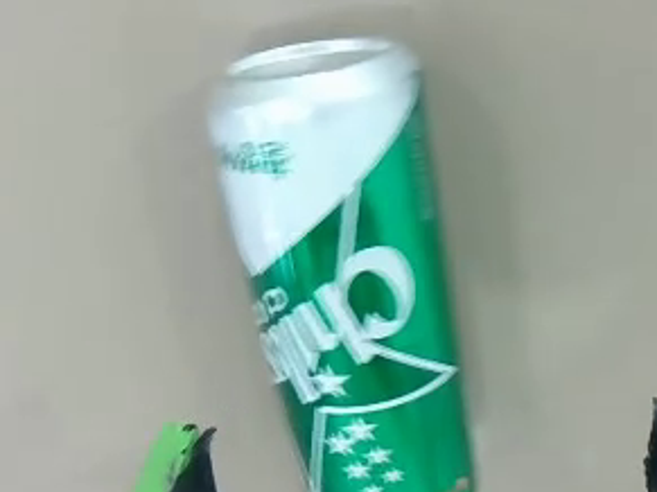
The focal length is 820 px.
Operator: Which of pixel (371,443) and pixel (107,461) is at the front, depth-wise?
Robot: pixel (371,443)
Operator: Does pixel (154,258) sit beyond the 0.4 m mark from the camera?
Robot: nope
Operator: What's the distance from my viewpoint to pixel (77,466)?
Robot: 0.284 m
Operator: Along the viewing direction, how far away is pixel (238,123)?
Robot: 0.183 m
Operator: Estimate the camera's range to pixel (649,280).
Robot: 0.238 m
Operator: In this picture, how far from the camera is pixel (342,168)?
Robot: 0.182 m
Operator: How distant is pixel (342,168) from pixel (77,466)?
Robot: 0.172 m
